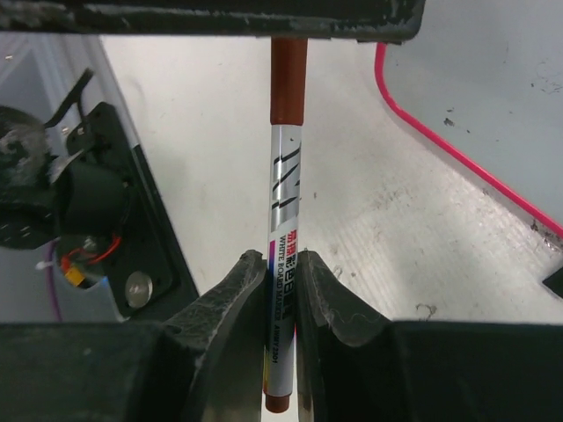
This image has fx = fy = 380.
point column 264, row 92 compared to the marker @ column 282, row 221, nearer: The marker @ column 282, row 221
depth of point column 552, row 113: 14.7 cm
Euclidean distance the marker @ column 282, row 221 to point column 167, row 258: 21.5 cm
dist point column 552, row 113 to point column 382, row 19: 11.1 cm
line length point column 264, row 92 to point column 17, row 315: 36.1 cm
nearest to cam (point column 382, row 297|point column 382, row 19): Point column 382, row 19
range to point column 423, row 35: 17.5 cm
